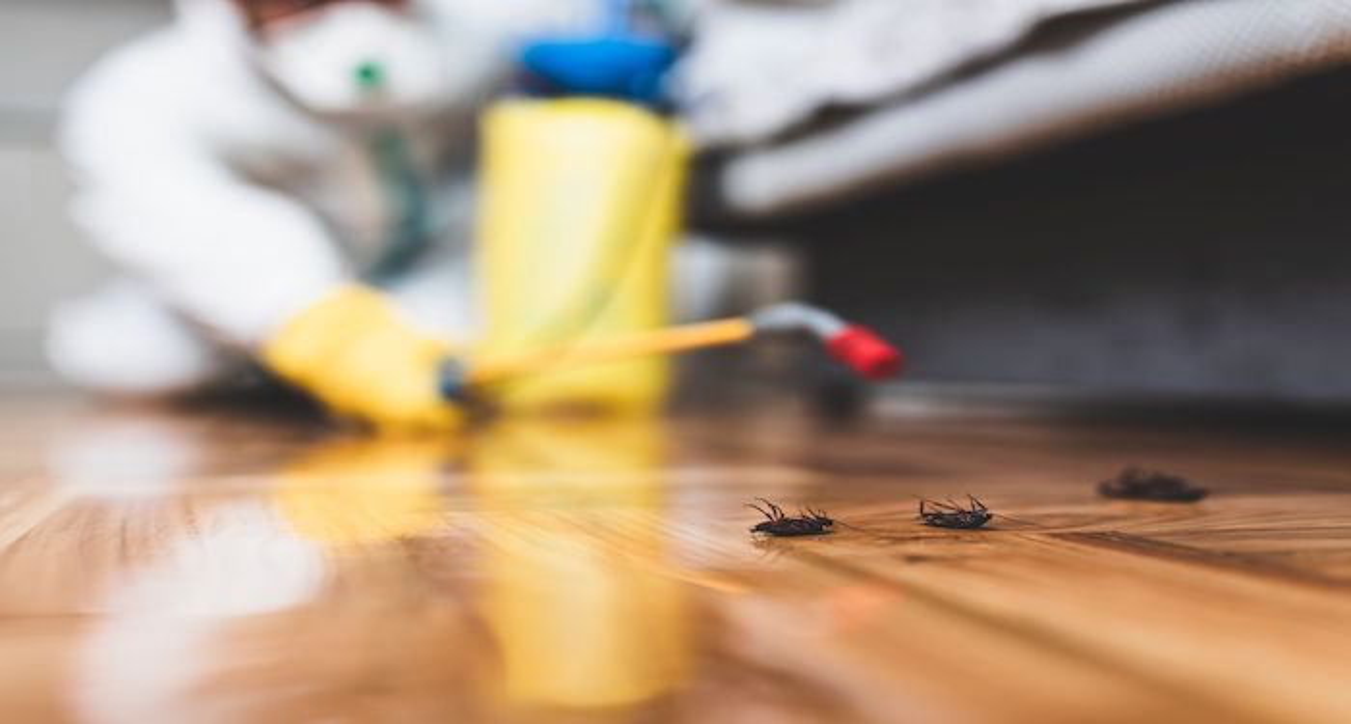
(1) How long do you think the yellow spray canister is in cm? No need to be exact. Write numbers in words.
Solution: thirty-nine centimetres
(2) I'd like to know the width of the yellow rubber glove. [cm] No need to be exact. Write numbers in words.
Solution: eleven centimetres
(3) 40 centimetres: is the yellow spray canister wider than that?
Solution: no
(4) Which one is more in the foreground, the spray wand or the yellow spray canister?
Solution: the spray wand
